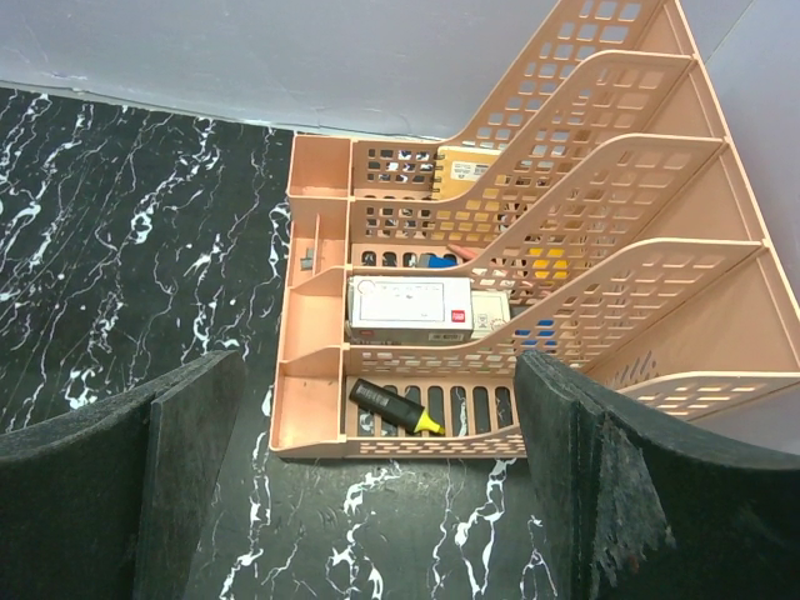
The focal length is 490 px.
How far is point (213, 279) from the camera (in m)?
0.546
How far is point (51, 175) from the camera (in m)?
0.586
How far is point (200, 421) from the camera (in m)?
0.120
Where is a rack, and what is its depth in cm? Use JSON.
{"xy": [613, 215], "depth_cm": 39.7}
